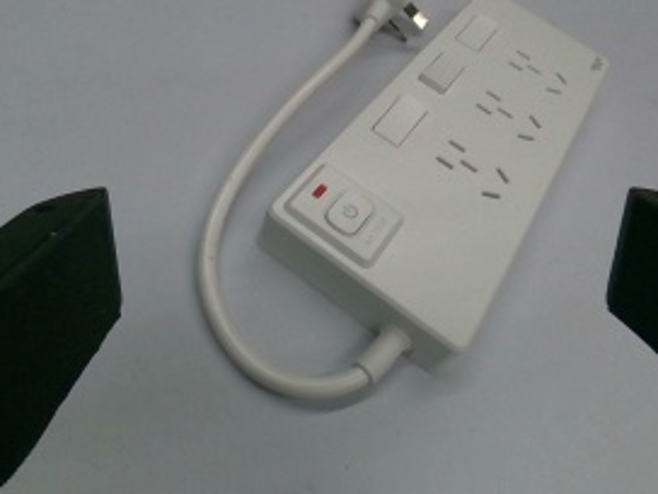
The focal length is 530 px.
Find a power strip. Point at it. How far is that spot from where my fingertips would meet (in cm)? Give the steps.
Where the fingertips would meet: pixel (376, 233), depth: about 11.2 cm
Power strip: pixel (397, 221), depth: about 19.8 cm
Forward = object depth - fingertip depth = 19.8 - 11.2 = 8.6 cm
Right of the fingertips: about 1.6 cm
Down from the fingertips: about 0.1 cm
Total distance = sqrt(forward^2 + right^2 + down^2) = sqrt(8.6^2 + 1.6^2 + 0.1^2) = 8.7 cm
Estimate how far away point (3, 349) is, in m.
0.06
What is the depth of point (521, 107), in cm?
25.4
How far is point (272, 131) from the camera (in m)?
0.22
